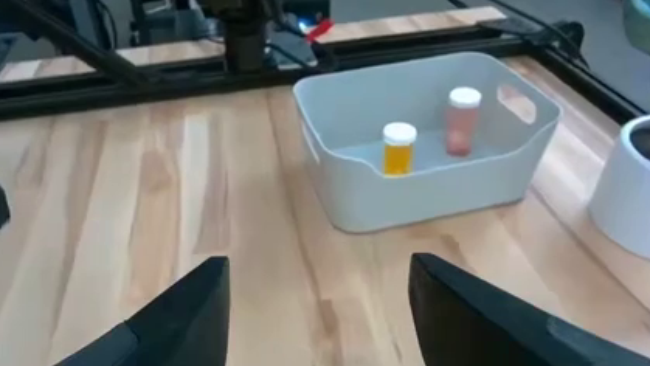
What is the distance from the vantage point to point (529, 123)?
0.44 m

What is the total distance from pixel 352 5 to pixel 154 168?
10.471ft

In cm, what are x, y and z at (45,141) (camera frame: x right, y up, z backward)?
(-31.8, 4.7, -55.0)

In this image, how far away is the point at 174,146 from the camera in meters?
0.53

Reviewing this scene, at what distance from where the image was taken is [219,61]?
2.165 feet

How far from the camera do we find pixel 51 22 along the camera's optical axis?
0.55 meters

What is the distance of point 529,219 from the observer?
0.43m

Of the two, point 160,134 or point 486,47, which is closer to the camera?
point 160,134

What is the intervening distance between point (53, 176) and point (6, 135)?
12.8 centimetres

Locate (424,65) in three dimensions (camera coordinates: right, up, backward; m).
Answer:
(0.092, 0.111, -0.491)

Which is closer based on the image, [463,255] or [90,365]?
[90,365]

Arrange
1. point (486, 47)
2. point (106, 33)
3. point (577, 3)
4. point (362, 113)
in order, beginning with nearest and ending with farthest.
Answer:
point (362, 113), point (486, 47), point (106, 33), point (577, 3)

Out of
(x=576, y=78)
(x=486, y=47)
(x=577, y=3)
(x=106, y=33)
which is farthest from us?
(x=577, y=3)

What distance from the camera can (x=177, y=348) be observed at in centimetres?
6.5

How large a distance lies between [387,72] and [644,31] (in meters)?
0.21

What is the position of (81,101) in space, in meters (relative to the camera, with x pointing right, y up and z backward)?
(-0.301, 0.101, -0.601)

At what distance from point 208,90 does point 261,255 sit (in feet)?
0.97

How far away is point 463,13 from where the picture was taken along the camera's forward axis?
0.81m

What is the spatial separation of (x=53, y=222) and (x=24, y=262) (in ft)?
0.17

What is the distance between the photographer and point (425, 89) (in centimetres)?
50.4

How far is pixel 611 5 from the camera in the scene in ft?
10.65

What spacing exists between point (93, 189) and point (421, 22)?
0.55m

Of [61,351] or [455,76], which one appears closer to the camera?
[61,351]
